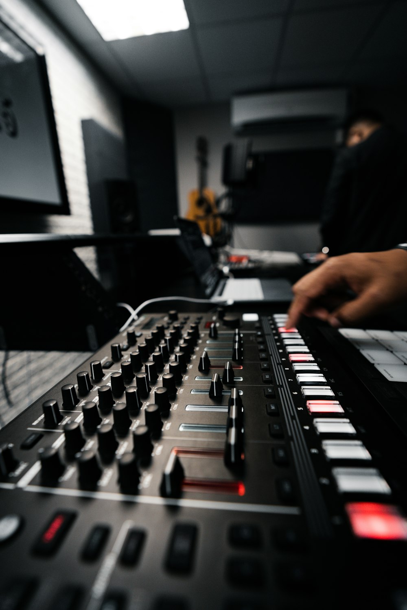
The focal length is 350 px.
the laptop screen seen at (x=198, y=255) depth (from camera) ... 42.5 inches.
